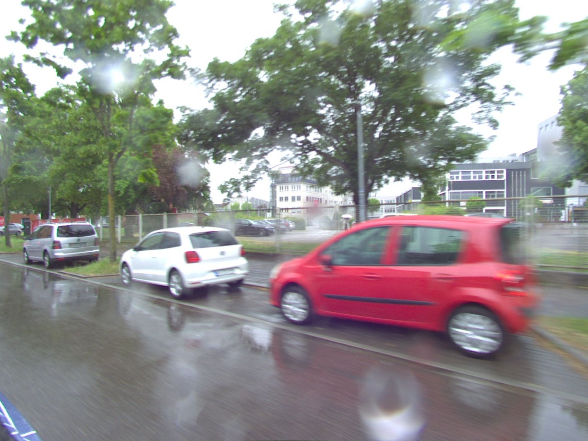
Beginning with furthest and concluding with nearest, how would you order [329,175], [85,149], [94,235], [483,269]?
[85,149] > [329,175] > [94,235] > [483,269]

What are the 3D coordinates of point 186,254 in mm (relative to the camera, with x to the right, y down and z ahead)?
(-2164, 654, 7325)

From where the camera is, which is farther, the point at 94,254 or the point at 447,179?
the point at 447,179

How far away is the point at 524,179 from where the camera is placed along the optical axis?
68723 millimetres

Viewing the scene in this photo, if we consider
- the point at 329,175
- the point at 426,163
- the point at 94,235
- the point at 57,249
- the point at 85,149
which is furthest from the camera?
the point at 85,149

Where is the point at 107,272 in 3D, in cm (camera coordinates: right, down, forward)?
(-567, 155, 1109)

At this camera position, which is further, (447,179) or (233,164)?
(447,179)

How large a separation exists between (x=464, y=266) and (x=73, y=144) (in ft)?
86.6

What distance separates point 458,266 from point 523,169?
253 ft

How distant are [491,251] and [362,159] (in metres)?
8.18

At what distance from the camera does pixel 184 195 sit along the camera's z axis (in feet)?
72.7

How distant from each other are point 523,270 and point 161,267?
6558mm

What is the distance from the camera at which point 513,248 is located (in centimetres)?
402

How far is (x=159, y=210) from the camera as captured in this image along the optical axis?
72.9ft

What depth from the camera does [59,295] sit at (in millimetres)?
12941

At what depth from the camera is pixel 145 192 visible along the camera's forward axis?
2272cm

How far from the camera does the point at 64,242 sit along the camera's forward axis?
1312cm

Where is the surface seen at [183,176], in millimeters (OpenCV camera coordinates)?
(-7223, -2806, 23782)

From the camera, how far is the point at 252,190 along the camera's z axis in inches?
631

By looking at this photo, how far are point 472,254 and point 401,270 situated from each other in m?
0.81

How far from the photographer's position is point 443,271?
4268 millimetres

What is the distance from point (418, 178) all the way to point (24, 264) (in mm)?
17023

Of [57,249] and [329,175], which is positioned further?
[329,175]
